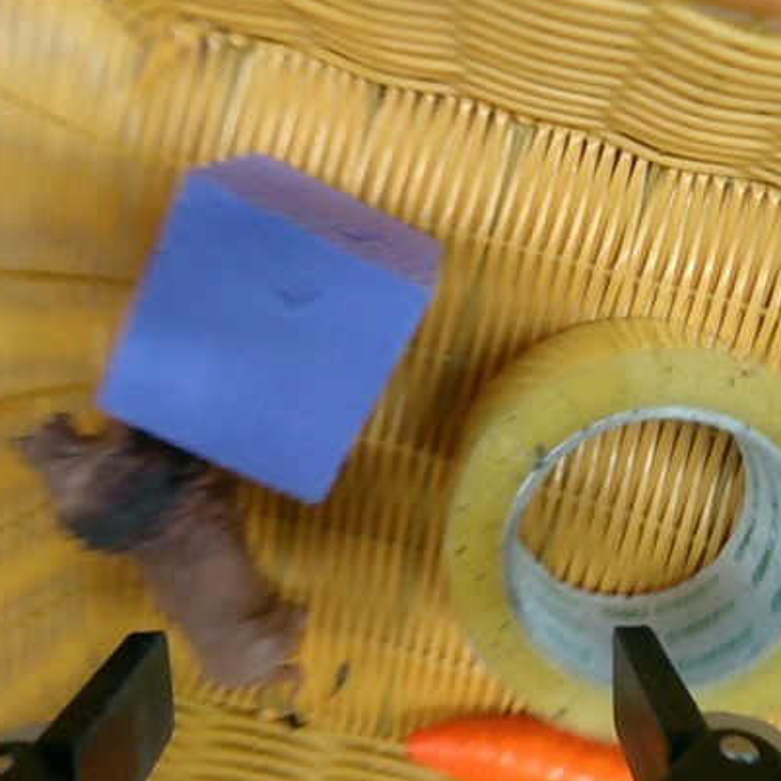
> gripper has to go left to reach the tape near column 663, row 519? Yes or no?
No.
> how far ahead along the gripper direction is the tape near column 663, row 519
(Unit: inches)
3.0
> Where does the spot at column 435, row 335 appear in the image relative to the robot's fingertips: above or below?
Above.
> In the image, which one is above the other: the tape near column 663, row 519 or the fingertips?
The tape near column 663, row 519.
